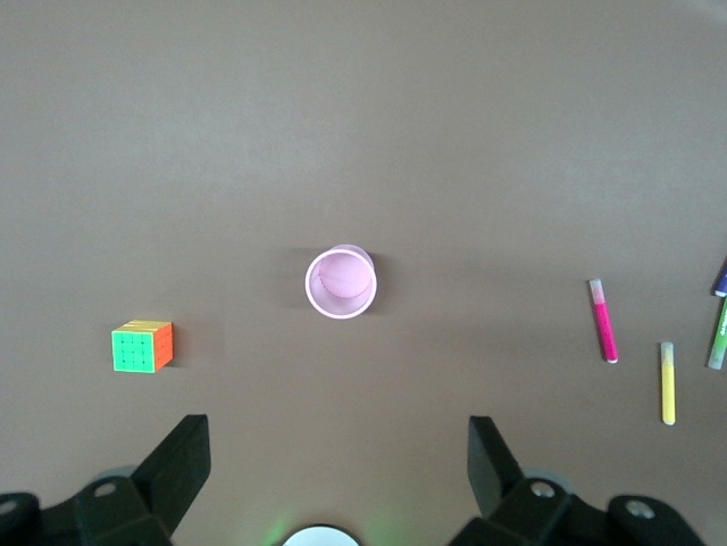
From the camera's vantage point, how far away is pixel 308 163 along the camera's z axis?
24.84 inches

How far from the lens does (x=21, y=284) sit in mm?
672

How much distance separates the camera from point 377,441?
70.0cm

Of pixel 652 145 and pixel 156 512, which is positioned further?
pixel 652 145

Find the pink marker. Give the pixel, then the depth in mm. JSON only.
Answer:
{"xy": [603, 321], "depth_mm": 650}

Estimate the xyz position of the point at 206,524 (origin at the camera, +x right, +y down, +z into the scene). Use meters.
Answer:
(-0.271, 0.417, 0.737)

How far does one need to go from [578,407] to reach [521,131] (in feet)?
1.405

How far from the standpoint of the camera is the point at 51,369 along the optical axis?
0.694 meters

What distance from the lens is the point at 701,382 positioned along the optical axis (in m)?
0.671

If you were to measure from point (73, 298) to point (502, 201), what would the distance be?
66.4 centimetres

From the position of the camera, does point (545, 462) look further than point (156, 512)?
Yes

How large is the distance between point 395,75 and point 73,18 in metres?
0.453

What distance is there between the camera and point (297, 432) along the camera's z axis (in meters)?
0.702

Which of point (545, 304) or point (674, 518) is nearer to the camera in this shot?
point (674, 518)

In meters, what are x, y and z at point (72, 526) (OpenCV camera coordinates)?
(-0.067, 0.056, 0.099)

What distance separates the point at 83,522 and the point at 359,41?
63.1 centimetres

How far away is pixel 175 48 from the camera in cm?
60.8

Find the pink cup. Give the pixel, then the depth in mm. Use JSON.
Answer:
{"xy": [340, 283], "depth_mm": 653}

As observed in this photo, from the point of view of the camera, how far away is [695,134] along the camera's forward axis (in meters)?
0.607
